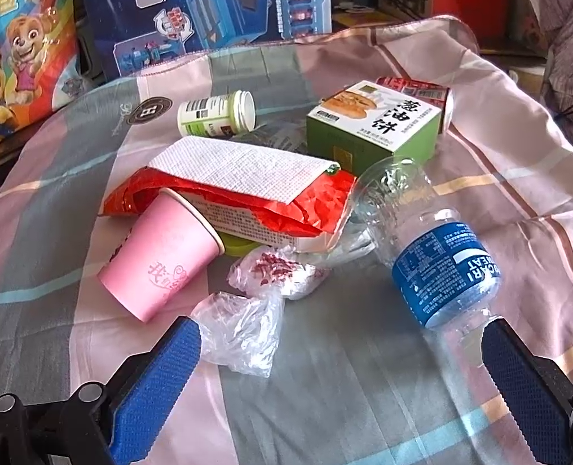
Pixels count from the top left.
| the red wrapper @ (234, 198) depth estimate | 23.8 centimetres. |
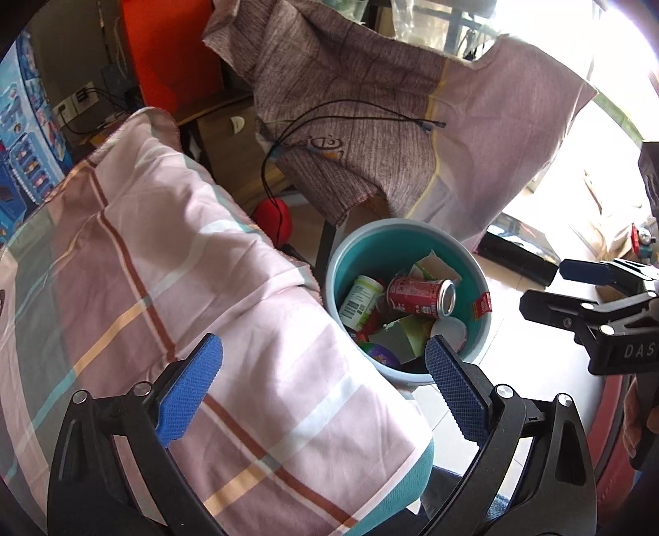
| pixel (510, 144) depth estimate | 38.5 centimetres. |
